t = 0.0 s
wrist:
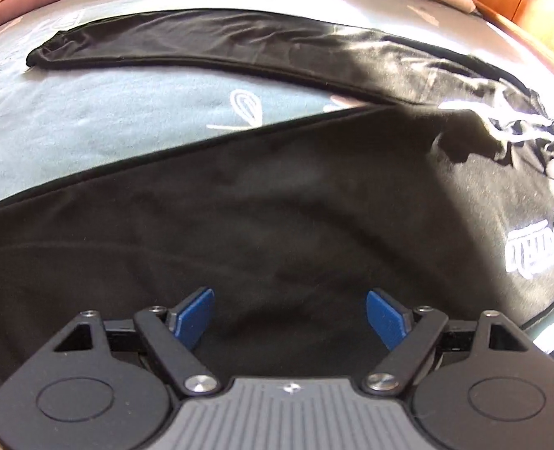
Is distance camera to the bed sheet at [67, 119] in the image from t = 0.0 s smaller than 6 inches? No.
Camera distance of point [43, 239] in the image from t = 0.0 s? Close to 6.9 inches.
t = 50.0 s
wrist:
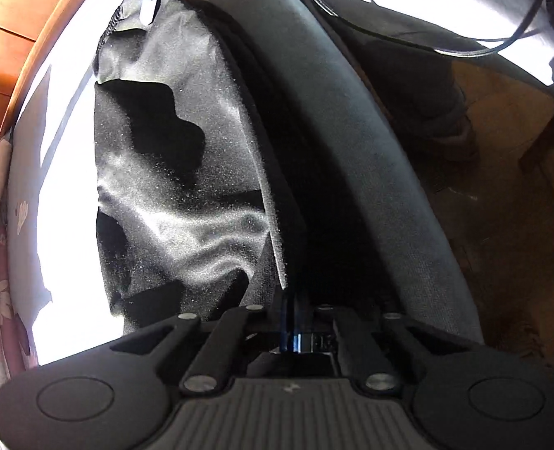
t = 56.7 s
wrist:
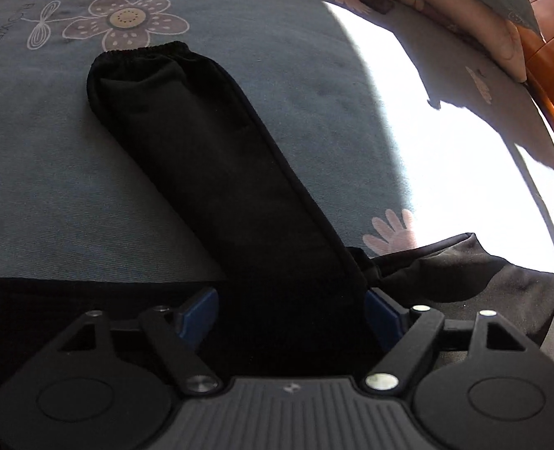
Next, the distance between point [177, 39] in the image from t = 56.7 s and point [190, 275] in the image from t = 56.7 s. Best guess: 11.3 inches.
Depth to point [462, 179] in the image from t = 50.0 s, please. About 29.9 inches from the camera.
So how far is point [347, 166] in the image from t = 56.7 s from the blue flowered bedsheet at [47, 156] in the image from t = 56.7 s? approx 11.5 inches
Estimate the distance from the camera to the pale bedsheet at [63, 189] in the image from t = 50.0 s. The camera is 15.6 inches from the pale bedsheet at [63, 189] in the image from t = 50.0 s.
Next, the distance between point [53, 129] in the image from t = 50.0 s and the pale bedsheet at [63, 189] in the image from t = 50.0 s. Best guess: 7.1 inches.
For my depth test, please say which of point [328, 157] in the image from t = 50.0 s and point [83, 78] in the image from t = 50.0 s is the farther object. Point [83, 78] in the image from t = 50.0 s is deeper.
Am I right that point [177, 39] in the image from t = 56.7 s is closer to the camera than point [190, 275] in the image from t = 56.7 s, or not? No.
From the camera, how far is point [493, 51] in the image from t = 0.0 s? About 21.7 inches from the camera.
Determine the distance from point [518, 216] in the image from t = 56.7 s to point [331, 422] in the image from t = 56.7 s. That's roughly 20.8 inches.
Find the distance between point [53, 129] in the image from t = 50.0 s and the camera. I'd estimate 18.3 inches.
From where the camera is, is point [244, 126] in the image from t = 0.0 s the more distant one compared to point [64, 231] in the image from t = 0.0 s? Yes.
